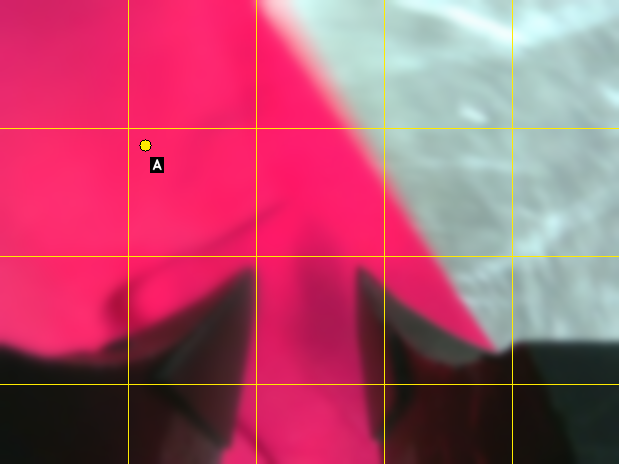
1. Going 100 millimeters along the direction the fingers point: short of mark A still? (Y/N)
N.
